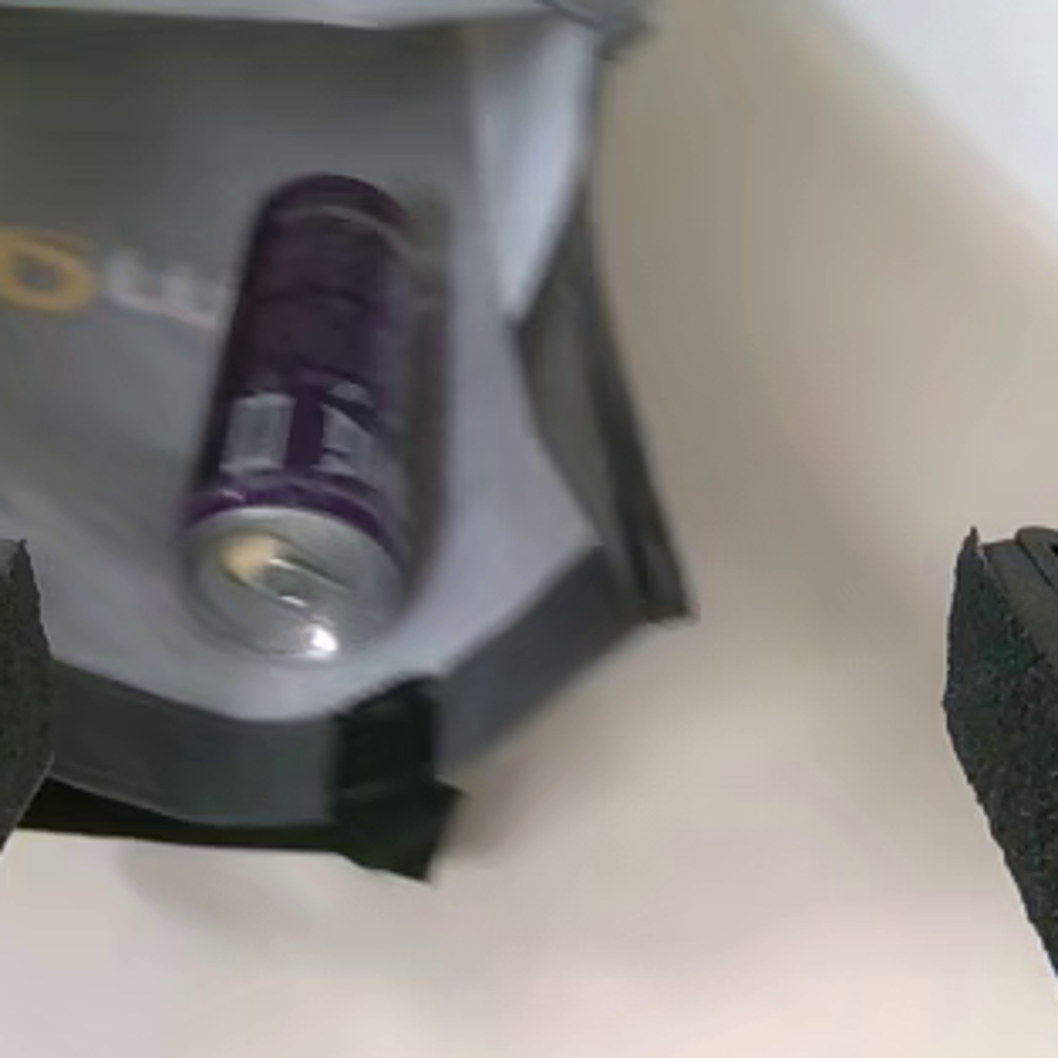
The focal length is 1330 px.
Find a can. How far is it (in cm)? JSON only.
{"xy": [298, 523], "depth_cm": 31.3}
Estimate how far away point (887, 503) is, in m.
0.44
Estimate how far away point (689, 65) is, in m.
0.55
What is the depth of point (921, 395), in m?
0.46
